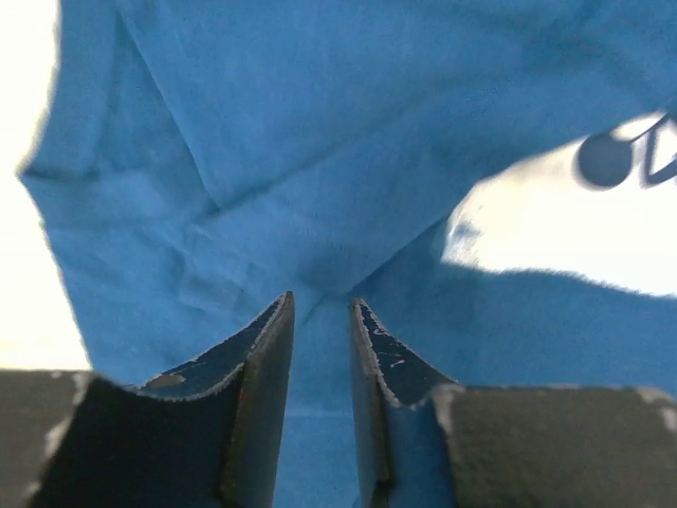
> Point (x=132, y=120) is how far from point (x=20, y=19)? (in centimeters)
5.6 cm
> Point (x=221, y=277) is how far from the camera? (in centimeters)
19.3 cm
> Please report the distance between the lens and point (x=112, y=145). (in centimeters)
17.8 cm
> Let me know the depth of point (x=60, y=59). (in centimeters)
16.8 cm
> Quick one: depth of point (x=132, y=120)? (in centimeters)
17.4 cm
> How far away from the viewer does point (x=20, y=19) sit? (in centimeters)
16.5 cm
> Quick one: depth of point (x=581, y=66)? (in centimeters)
15.7 cm
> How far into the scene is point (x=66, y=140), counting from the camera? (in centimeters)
17.8 cm
